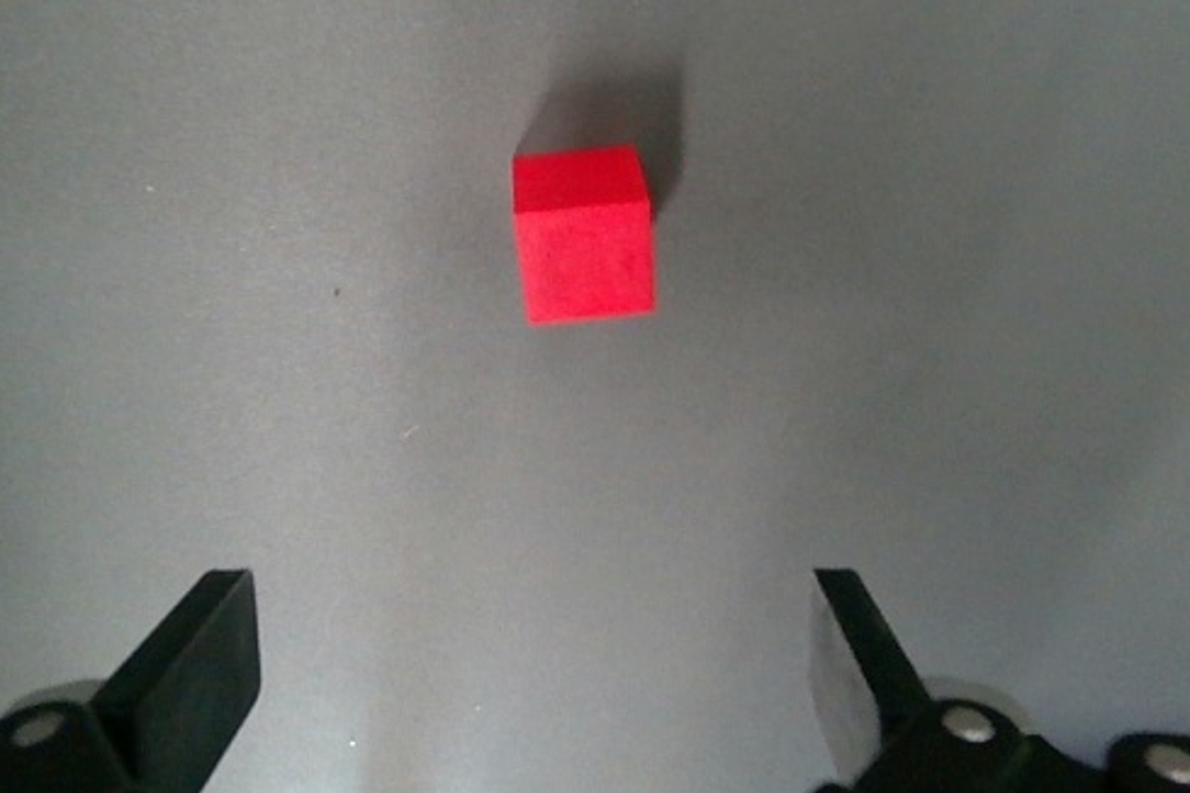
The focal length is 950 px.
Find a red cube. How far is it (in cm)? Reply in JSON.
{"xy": [582, 203], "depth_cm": 24.3}
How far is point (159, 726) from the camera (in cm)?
11.8
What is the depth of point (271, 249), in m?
0.283
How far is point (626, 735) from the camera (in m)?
0.439
